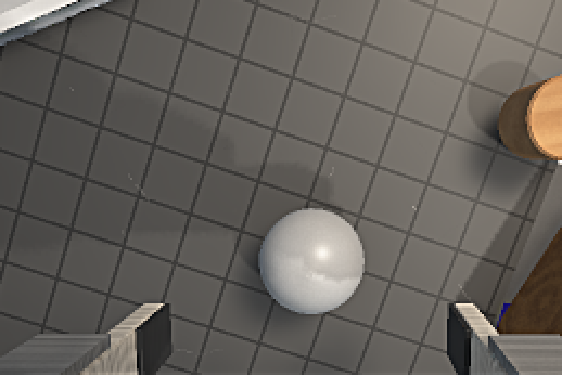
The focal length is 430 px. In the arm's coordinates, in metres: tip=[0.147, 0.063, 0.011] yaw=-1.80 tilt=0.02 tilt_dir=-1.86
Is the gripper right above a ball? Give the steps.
Ball: pixel (311, 261)
Going straight down, the gripper lands at: (314, 295)
Offset right in the picture ≈ -0.001 m
Offset up in the picture ≈ 0.013 m
Picture right, in the arm's axes = (cos(yaw), sin(yaw)) = (cos(-1.80), sin(-1.80)) = (-0.227, -0.974)
Picture up, in the arm's axes = (-sin(yaw), cos(yaw)) = (0.974, -0.227)
Move = offset right × picture right + offset up × picture up = -0.001 × (-0.227, -0.974) + 0.013 × (0.974, -0.227) = (0.013, -0.002) m
Goal = tip + move = (0.147, 0.063) + (0.013, -0.002) = (0.160, 0.061) m
Distance to move = √(0.013² + (-0.002)²) = 0.013 m
Lined up (within 0.02 m)? 0.013 < 0.02, so yes
